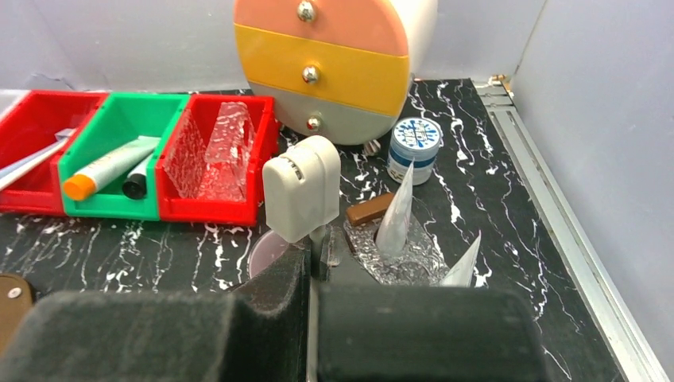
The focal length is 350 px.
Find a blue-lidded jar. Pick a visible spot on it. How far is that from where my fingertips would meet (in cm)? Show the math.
Where the fingertips would meet: at (319, 235), depth ~ 14.9 cm
Blue-lidded jar: at (417, 131), depth ~ 44.8 cm
Forward = object depth - fingertip depth = 44.8 - 14.9 = 29.9 cm
Right of the fingertips ~ 11.2 cm
Down from the fingertips ~ -9.9 cm
Straight-line distance = sqrt(forward**2 + right**2 + down**2) = sqrt(29.9**2 + 11.2**2 + (-9.9)**2) = 33.4 cm
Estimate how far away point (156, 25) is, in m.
0.553
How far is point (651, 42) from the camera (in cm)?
36.6
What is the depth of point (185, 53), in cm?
59.0
